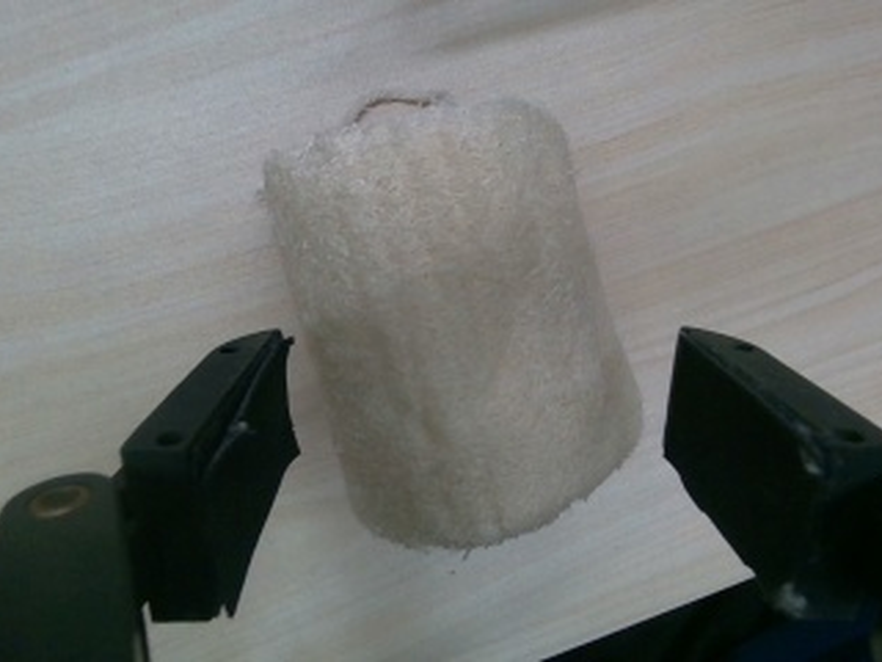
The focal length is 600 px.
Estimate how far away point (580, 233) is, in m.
0.111
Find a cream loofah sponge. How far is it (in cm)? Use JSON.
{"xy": [436, 252], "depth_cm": 9.9}
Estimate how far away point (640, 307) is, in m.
0.172
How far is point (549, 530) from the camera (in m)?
0.182
